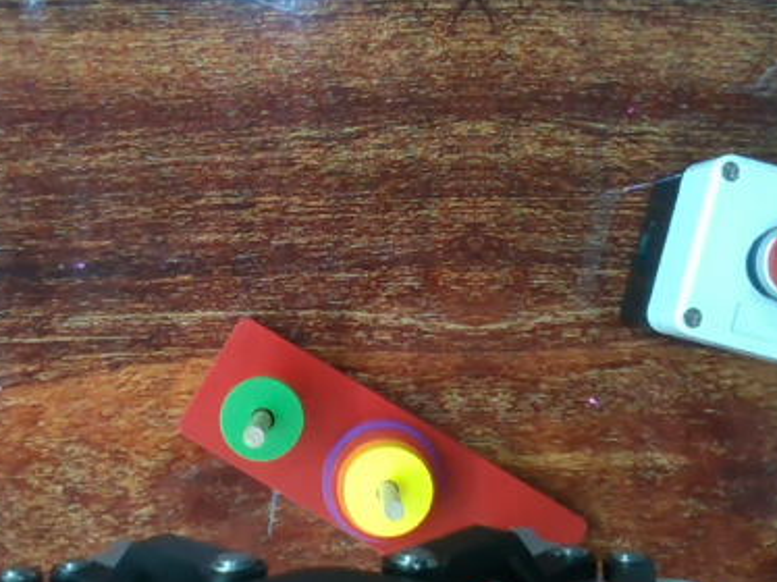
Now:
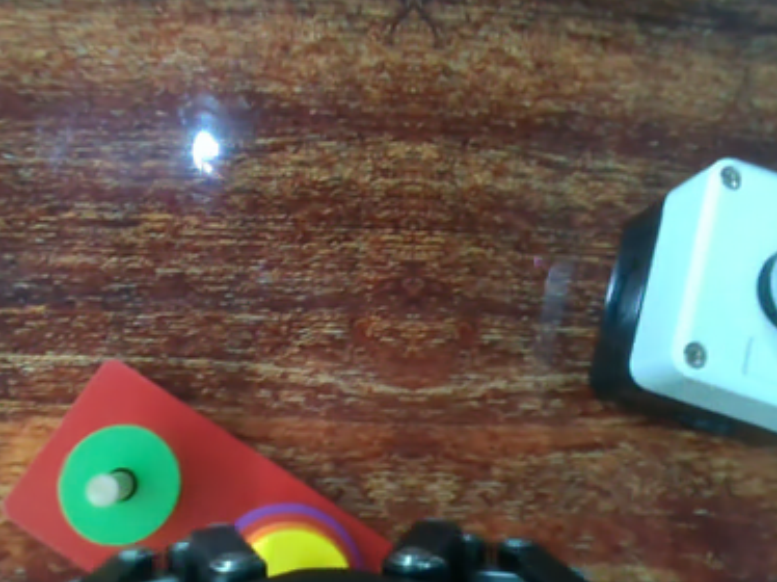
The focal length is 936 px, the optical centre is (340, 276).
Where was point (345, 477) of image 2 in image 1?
[426, 394]
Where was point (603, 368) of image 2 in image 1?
[630, 306]
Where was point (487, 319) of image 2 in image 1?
[536, 267]
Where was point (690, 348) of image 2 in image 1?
[689, 312]
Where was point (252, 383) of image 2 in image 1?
[350, 327]
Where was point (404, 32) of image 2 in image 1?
[464, 22]
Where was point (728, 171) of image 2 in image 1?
[728, 165]
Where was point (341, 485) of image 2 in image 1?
[423, 400]
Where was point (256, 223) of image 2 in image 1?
[347, 199]
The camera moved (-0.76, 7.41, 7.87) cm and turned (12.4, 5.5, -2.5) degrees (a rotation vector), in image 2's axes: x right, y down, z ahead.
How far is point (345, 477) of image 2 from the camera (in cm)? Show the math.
In image 1: (426, 394)
Lens distortion: small
Corrected for the turn = (426, 394) rotated by (-12.4, -5.5, 2.5) degrees = (328, 610)
Parallax in y = 610 - 477 = 133 px
Pixels from centre = 610 - 276 = 334 px
Depth = (focal length * move down - pixels from centre * move ahead) / parallax = (936 * 7.41 - 334 * 7.87) / 133 = (6935.76 - 2628.58) / 133 = 4307.18 / 133 = 32.4 cm
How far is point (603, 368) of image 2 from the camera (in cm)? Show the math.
In image 1: (630, 306)
Lens distortion: small
Corrected for the turn = (630, 306) rotated by (-12.4, -5.5, 2.5) degrees = (535, 521)
Parallax in y = 521 - 368 = 153 px
Pixels from centre = 521 - 276 = 245 px
Depth = (focal length * move down - pixels from centre * move ahead) / parallax = (936 * 7.41 - 245 * 7.87) / 153 = (6935.76 - 1928.15) / 153 = 5007.61 / 153 = 32.7 cm
